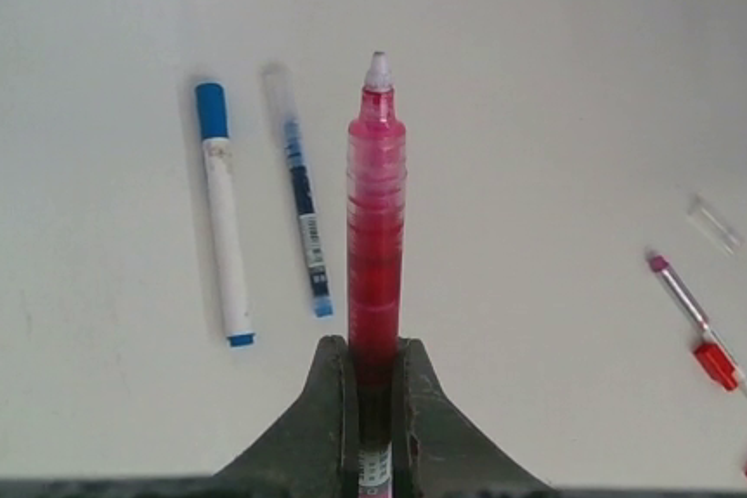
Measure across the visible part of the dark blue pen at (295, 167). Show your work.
True size: about 14.8 cm
Endpoints: (274, 66), (328, 315)
Size in pixels = sqrt((328 - 274)^2 + (315 - 66)^2) = 255 px
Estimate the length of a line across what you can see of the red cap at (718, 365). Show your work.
True size: about 3.7 cm
Endpoints: (698, 345), (737, 384)
Size in pixels = sqrt((737 - 698)^2 + (384 - 345)^2) = 55 px
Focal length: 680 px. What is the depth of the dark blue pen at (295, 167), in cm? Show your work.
Distance from the camera = focal length * true size / size in pixels = 680 * 14.8 / 255 = 39.5 cm
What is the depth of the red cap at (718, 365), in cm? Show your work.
Distance from the camera = focal length * true size / size in pixels = 680 * 3.7 / 55 = 45.7 cm
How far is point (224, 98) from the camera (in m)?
0.38
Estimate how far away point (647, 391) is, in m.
0.43
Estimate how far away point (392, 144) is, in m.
0.10
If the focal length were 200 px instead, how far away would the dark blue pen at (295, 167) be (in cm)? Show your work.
Distance from the camera = focal length * true size / size in pixels = 200 * 14.8 / 255 = 11.6 cm
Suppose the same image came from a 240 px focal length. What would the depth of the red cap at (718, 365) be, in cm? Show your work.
Distance from the camera = focal length * true size / size in pixels = 240 * 3.7 / 55 = 16.1 cm
